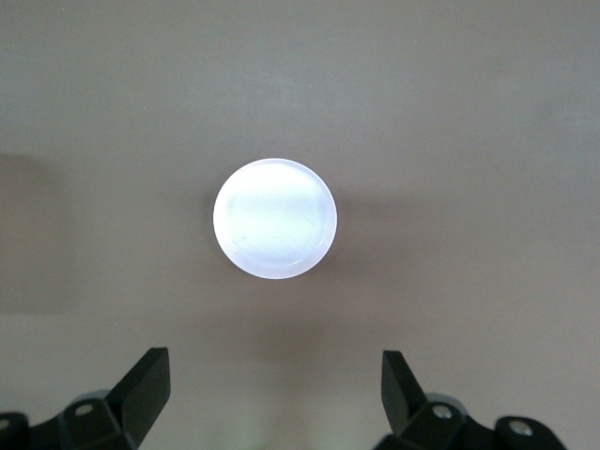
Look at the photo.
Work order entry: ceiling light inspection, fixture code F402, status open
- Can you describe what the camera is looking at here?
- A bright, round white light glows against a plain greyish surface that looks like a ceiling. Two black gripper fingers with visible screws reach in from the bottom corners, and soft shadows fall across the surface.
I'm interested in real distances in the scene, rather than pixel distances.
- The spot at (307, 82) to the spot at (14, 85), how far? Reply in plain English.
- Best guess: 417 millimetres.
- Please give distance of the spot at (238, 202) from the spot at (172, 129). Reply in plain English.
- About 143 millimetres apart.
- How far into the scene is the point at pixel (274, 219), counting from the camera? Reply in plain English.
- About 556 millimetres.
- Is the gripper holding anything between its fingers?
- No, it's empty.
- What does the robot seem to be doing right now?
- No clear task is under way; the open gripper is just pointed toward a glowing round light.
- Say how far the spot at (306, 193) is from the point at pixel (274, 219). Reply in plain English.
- The distance is about 63 millimetres.
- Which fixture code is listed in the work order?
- F402
